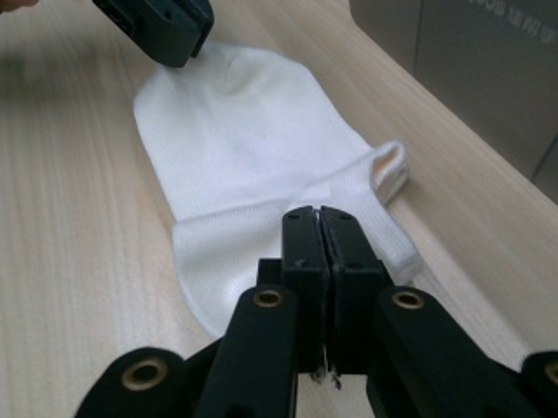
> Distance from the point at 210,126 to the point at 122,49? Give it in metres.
0.124
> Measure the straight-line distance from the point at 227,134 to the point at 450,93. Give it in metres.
0.099
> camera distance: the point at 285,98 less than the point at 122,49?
Yes.
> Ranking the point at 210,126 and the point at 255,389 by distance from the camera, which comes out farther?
point at 210,126
